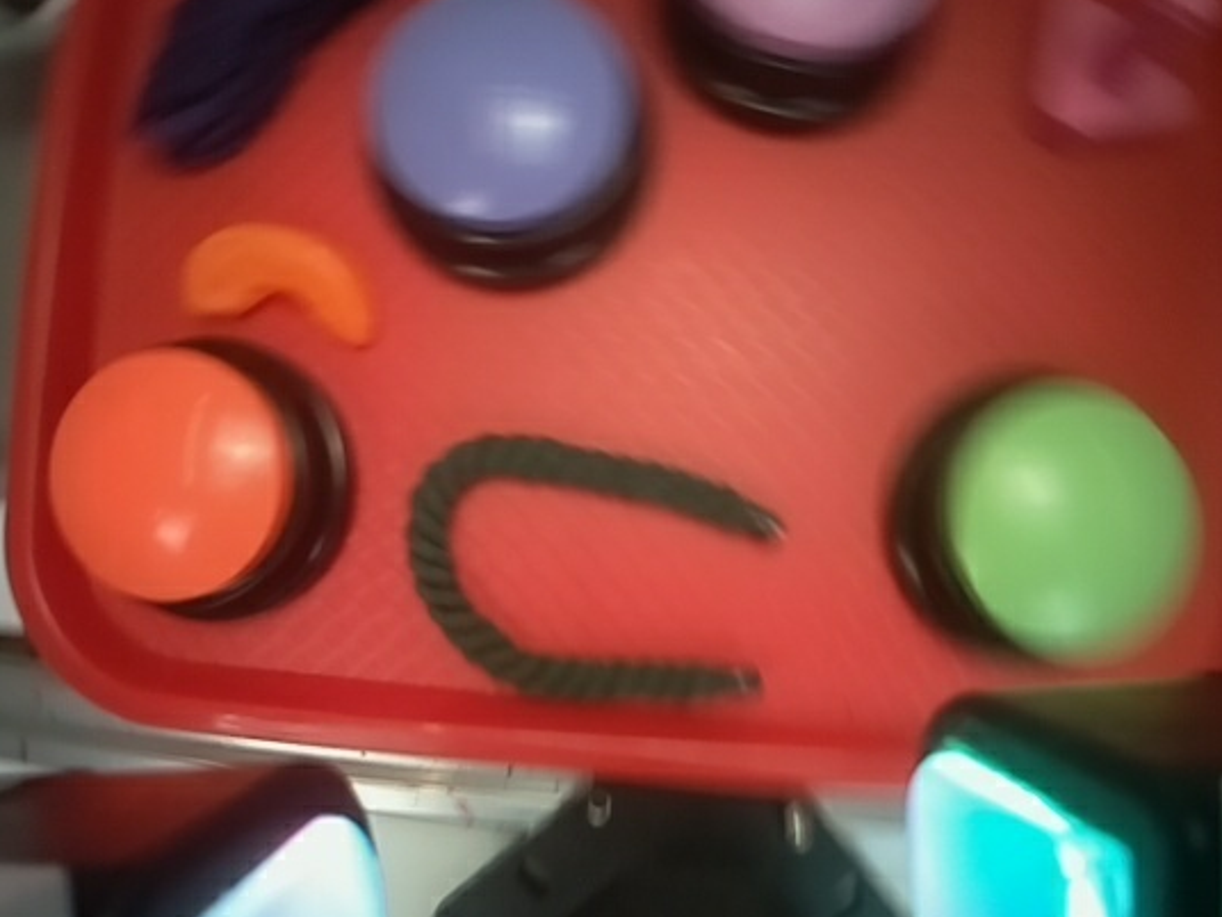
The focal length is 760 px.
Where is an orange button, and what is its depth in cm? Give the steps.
Pixel: (172, 468)
Edges: (172, 347), (172, 601)
Apparent span = 601 - 347 = 254 px
Physical span ≈ 6.9 cm
Distance from the camera = focal length * physical span / apparent span = 760 * 6.9 / 254 = 20.6 cm
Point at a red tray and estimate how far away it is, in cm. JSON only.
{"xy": [805, 293], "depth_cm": 22.7}
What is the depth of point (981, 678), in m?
0.23
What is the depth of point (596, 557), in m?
0.23
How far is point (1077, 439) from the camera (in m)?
0.19
